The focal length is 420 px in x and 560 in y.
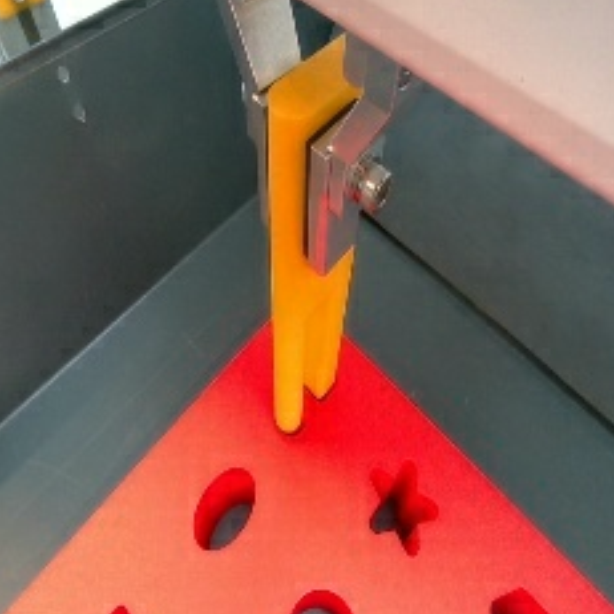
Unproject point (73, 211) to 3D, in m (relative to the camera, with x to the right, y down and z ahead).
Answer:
(-0.161, -0.050, 0.277)

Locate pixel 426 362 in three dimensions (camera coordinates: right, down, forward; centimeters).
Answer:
(9.1, 3.2, 32.1)

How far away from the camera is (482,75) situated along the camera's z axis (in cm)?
6.9

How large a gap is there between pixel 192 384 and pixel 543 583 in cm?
23.0

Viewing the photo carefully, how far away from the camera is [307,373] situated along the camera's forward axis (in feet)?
0.75

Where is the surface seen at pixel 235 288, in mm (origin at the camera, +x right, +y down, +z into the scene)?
(-60, -12, 344)

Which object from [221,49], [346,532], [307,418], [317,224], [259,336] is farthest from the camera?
[221,49]

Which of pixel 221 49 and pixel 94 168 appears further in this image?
pixel 221 49

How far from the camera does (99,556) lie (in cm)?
20.4

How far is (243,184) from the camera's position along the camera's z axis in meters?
0.38

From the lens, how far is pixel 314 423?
24.1 centimetres

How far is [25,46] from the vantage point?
274 millimetres

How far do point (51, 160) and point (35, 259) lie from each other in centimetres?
5.1

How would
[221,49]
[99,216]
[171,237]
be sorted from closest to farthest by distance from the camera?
[99,216]
[221,49]
[171,237]

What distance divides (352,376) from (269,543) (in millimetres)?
88

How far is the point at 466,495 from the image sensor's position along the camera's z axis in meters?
0.23

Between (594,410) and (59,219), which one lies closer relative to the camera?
(59,219)

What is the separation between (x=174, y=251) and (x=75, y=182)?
0.09 meters

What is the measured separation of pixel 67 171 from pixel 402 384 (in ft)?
0.85

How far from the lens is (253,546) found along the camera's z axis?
210 millimetres

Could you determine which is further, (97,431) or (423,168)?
(423,168)

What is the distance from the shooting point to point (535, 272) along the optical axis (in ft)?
1.04

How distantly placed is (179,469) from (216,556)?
0.136ft
